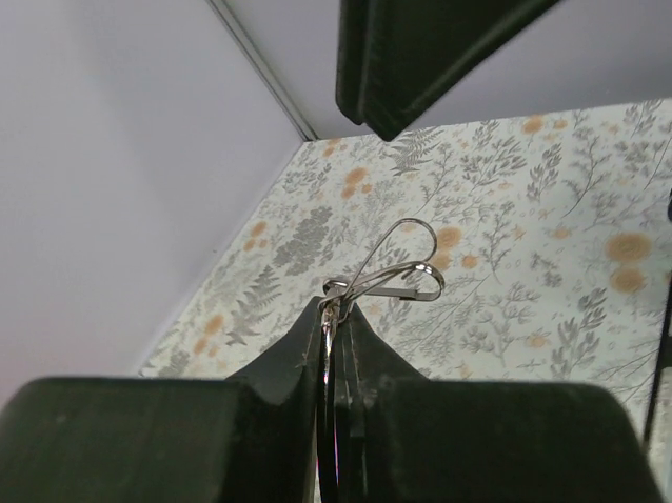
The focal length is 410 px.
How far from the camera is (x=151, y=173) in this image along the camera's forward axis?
0.74 metres

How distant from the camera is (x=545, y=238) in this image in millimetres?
472

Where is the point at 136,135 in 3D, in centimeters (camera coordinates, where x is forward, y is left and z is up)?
(71.4, 34.8, 20.3)

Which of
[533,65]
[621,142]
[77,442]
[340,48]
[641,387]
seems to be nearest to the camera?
[77,442]

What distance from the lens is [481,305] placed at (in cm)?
46.0

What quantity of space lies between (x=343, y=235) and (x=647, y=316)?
0.41m

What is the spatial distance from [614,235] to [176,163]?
2.306 ft

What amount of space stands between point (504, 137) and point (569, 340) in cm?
34.6

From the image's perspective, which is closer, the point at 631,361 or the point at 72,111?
the point at 631,361

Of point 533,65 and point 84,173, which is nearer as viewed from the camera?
point 533,65

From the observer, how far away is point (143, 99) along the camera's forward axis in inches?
28.22

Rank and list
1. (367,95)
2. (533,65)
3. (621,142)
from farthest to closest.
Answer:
(533,65), (621,142), (367,95)

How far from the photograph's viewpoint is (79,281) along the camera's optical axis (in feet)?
2.20

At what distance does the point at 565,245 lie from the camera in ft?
1.48

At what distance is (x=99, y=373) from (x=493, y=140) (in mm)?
760

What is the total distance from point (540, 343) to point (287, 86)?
2.442 feet

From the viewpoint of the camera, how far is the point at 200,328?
709 mm

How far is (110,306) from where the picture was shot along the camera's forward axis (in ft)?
2.33

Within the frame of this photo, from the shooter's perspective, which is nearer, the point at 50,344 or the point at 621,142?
the point at 621,142

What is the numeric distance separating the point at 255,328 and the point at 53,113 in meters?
0.45

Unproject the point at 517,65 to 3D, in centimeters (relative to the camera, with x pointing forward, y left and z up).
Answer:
(62.0, -27.7, 28.3)

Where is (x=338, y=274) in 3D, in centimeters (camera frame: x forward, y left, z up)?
(61.4, -0.4, -3.4)

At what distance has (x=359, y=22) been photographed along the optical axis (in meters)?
0.13
